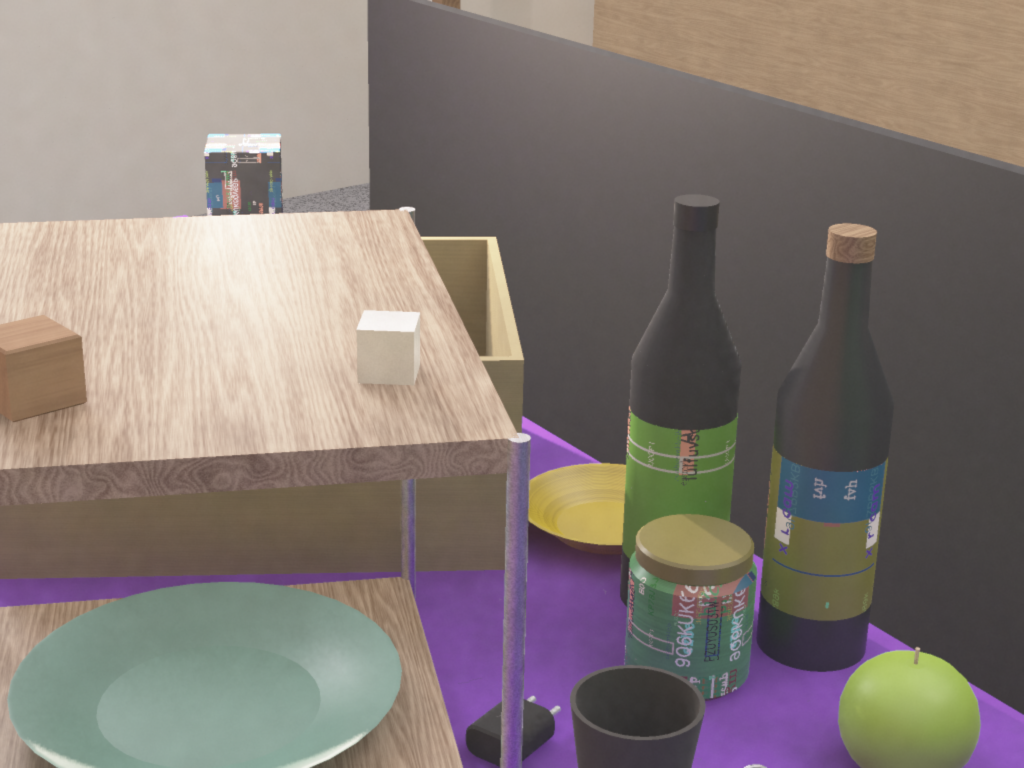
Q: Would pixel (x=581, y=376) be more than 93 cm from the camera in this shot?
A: Yes
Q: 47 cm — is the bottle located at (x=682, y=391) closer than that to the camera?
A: No
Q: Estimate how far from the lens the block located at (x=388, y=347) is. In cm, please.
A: 81.0
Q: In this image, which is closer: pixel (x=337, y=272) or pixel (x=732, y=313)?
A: pixel (x=337, y=272)
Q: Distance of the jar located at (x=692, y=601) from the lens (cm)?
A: 105.8
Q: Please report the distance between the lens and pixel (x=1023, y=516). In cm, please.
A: 141.1
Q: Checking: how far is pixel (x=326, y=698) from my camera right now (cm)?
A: 104.7
